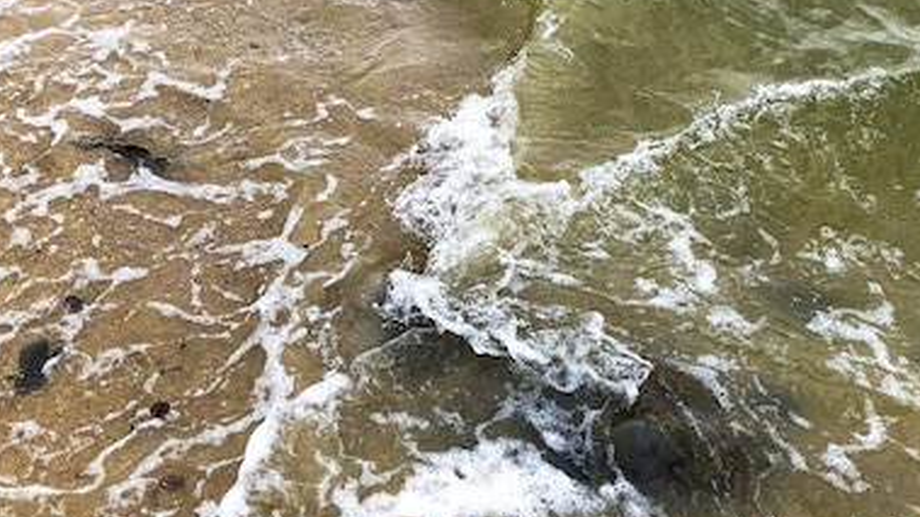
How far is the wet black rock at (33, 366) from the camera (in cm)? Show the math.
Opposite edges: (45, 338), (20, 393)
Physical span ~ 26.9 cm
Span in pixels = sqrt((45 - 20)**2 + (393 - 338)**2) = 60 px
Focal length ~ 1090 px
Distance = focal length * physical span / span in pixels = 1090 * 26.9 / 60 = 488.7 cm
